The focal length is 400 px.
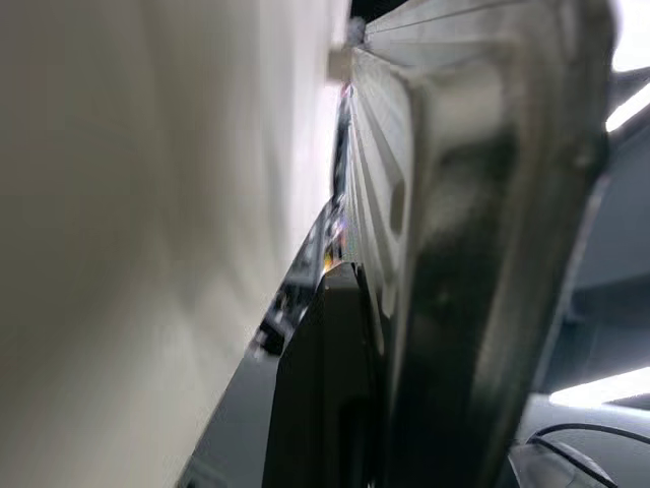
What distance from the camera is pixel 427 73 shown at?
73mm

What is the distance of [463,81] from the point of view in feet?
0.19

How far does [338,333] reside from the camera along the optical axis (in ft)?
0.22

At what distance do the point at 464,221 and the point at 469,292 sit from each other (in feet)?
0.03

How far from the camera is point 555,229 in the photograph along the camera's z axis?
0.05m

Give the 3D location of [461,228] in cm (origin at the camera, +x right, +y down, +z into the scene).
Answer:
(2.0, -0.3, 5.8)

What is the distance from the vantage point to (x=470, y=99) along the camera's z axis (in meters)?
0.06

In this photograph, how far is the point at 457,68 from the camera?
2.45 inches

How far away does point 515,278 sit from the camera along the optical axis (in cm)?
5.6

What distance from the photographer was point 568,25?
0.05 metres

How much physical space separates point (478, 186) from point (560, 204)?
1.1cm

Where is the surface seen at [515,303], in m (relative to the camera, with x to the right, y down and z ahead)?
(0.027, 0.008, 0.056)

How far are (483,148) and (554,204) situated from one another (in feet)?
0.04

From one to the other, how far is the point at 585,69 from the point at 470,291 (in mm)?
32

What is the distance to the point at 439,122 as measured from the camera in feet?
0.20

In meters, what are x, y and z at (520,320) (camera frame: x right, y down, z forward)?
(0.028, 0.011, 0.056)

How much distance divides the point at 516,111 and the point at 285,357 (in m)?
0.05
